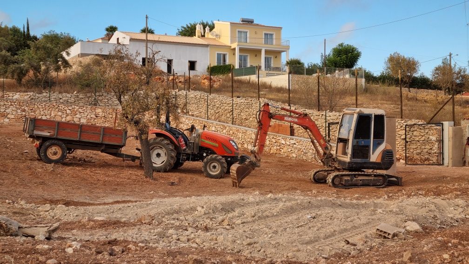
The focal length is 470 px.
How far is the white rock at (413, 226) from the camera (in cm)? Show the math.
Endpoints: (403, 228), (422, 229)
Physical size ≈ 36.9 cm
Apparent size = sqrt((422 - 403)^2 + (229 - 228)^2) = 19 px
Depth = focal length * physical size / apparent size = 470 * 36.9 / 19 = 912.8 cm
